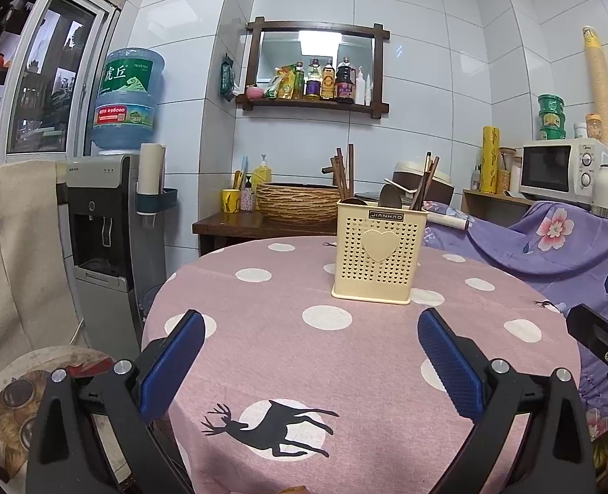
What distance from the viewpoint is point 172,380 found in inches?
3.08

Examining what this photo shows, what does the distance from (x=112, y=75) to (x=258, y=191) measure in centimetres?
74.5

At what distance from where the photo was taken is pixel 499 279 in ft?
1.66

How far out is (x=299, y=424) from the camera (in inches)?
7.35

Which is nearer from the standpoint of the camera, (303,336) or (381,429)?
(381,429)

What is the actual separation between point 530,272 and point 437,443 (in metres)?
0.75

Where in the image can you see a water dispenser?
(104, 222)

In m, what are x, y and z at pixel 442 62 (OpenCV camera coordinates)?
(0.789, -1.046, 1.091)

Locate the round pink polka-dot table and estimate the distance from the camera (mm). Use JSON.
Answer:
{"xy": [294, 343], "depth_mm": 306}

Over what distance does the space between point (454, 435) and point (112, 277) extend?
990mm

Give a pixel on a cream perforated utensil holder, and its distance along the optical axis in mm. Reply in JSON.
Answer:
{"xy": [378, 257], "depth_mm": 397}

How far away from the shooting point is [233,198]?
1171 millimetres

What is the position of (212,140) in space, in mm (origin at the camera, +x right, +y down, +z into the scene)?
(-389, -446, 1008)

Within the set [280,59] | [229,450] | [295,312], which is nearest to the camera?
[229,450]

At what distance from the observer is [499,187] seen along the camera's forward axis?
3.499 feet

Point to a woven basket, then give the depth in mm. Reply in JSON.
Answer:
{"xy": [298, 203], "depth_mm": 920}

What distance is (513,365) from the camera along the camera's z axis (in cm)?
22.8

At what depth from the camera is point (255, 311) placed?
1.222ft

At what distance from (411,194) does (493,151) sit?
2.026 ft

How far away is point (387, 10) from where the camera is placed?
1.02m

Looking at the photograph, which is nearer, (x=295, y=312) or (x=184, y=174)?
(x=295, y=312)
